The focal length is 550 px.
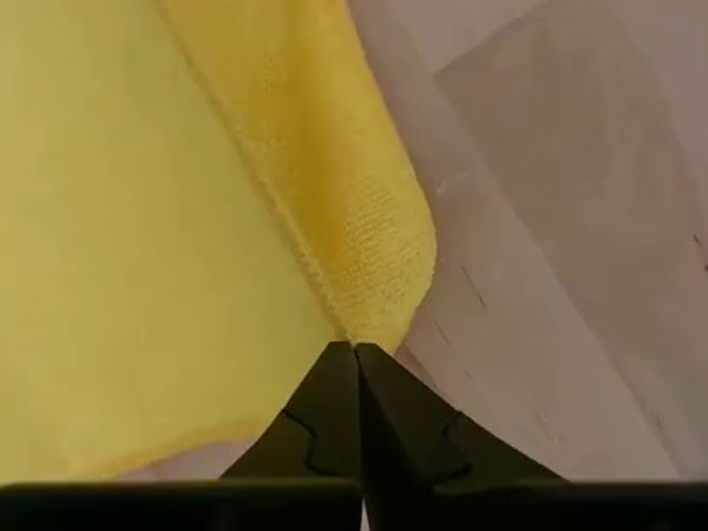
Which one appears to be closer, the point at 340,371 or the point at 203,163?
the point at 340,371

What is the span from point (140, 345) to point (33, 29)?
0.102 metres

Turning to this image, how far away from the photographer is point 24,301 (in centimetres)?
17.2

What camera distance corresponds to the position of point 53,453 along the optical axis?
0.178 m

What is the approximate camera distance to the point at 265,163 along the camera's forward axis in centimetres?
15.7

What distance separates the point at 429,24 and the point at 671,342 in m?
0.113

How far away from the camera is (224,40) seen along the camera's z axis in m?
0.153

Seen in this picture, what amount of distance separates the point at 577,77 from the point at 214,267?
11.6 centimetres

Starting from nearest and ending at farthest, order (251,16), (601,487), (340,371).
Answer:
(601,487) → (340,371) → (251,16)

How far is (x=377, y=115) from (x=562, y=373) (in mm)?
91

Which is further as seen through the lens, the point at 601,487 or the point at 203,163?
the point at 203,163

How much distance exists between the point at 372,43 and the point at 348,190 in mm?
46

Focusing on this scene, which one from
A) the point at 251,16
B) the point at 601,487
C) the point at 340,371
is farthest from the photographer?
the point at 251,16

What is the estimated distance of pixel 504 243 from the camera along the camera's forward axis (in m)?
0.162

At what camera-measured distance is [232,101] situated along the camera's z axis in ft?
0.511

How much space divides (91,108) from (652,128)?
0.532 feet

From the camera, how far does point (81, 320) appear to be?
6.74 inches

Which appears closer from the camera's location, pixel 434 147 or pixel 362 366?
pixel 362 366

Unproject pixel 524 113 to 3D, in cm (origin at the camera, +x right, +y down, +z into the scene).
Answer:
(4.7, -4.3, 15.8)

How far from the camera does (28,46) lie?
16.1cm

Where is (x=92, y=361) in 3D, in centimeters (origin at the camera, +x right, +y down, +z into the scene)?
(-8.5, 3.1, 17.3)

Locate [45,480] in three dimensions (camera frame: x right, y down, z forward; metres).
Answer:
(-0.109, 0.076, 0.185)

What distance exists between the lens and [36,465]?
0.179 meters
